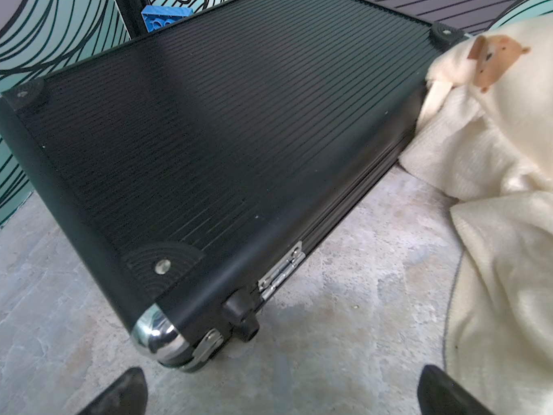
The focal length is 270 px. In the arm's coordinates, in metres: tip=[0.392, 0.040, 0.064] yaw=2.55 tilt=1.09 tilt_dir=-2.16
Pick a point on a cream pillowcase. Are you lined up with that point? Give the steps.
Cream pillowcase: pixel (551, 224)
Going straight down, the gripper lands at: (285, 388)
Error right in the image ~ 0.128 m
Error up in the image ~ 0.057 m
Image right, in the arm's axes = (cos(yaw), sin(yaw)) = (cos(2.55), sin(2.55)) = (-0.830, 0.558)
Image up, in the arm's axes = (-sin(yaw), cos(yaw)) = (-0.558, -0.830)
Move = error right * image right + error up * image up = 0.128 * (-0.830, 0.558) + 0.057 * (-0.558, -0.830) = (-0.138, 0.024) m
Target = tip + move = (0.392, 0.040) + (-0.138, 0.024) = (0.254, 0.064) m
Distance to move = sqrt((-0.138)**2 + 0.024**2) = 0.140 m
Lined up (within 0.02 m)? 0.140 >= 0.02, so no
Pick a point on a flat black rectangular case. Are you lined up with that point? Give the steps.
Flat black rectangular case: pixel (213, 139)
Going straight down, the gripper lands at: (285, 388)
Error right in the image ~ -0.038 m
Error up in the image ~ 0.108 m
Image right, in the arm's axes = (cos(yaw), sin(yaw)) = (cos(2.55), sin(2.55)) = (-0.830, 0.558)
Image up, in the arm's axes = (-sin(yaw), cos(yaw)) = (-0.558, -0.830)
Move = error right * image right + error up * image up = -0.038 * (-0.830, 0.558) + 0.108 * (-0.558, -0.830) = (-0.029, -0.111) m
Target = tip + move = (0.392, 0.040) + (-0.029, -0.111) = (0.363, -0.071) m
Distance to move = sqrt((-0.029)**2 + (-0.111)**2) = 0.115 m
Lined up (within 0.02 m)? 0.115 >= 0.02, so no
